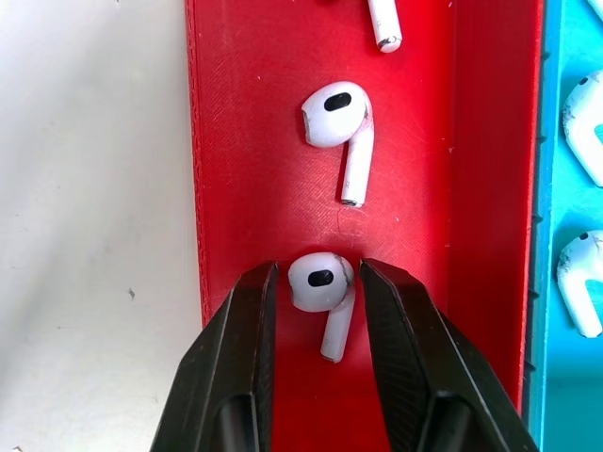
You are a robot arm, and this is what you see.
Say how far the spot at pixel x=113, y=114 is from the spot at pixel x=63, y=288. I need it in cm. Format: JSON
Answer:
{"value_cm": 5.3}
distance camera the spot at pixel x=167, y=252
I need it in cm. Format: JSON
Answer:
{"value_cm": 10.9}
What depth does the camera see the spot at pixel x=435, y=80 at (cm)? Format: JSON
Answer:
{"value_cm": 10.4}
